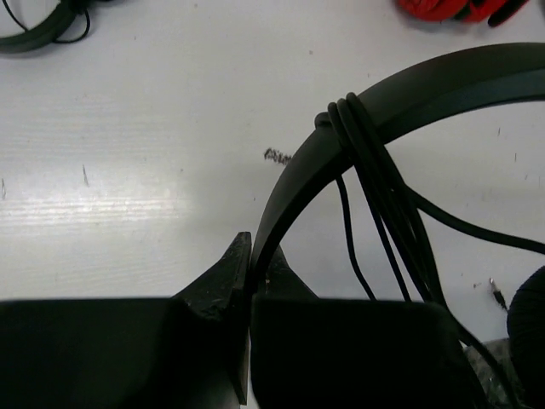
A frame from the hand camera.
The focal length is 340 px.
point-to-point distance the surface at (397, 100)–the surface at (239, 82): 265 millimetres
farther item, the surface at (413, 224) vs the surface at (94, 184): the surface at (94, 184)
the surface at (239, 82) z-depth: 317 millimetres
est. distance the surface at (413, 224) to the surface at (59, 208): 300 millimetres
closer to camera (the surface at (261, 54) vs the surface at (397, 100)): the surface at (397, 100)
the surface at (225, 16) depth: 312 millimetres
